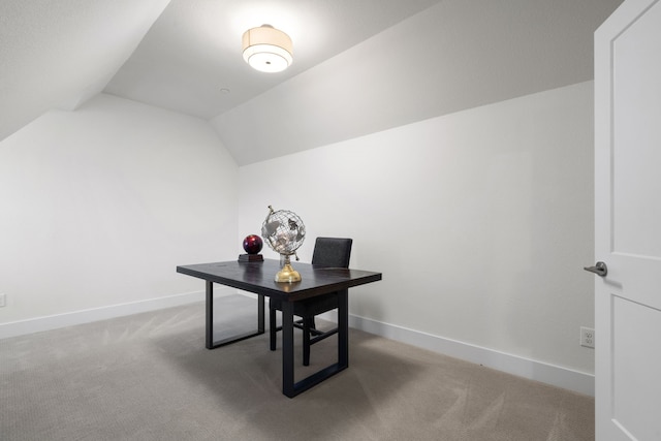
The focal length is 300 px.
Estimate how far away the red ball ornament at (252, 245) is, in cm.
283.0
